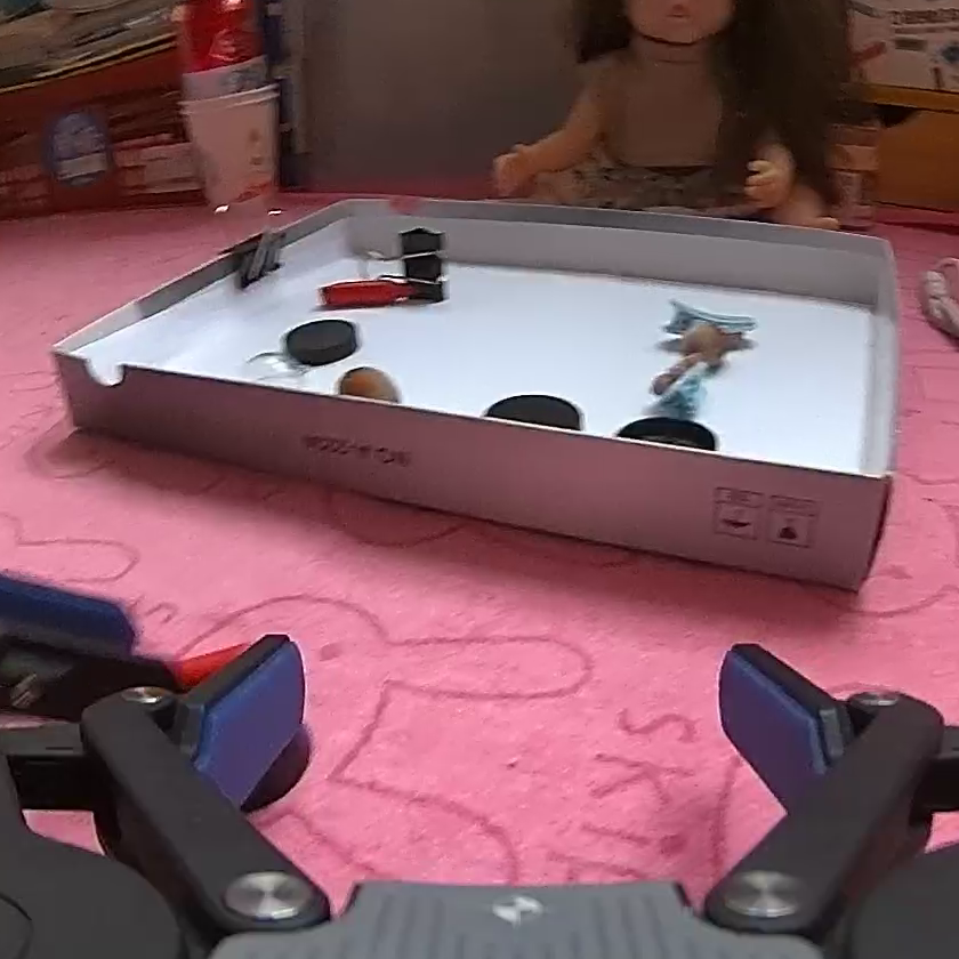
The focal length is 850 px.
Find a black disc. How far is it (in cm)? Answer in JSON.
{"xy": [330, 339], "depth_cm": 35.9}
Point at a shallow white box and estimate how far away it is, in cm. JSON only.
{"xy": [558, 298], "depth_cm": 40.9}
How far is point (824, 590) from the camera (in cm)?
21.8
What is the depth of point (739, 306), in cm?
39.2
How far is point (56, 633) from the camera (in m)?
0.15
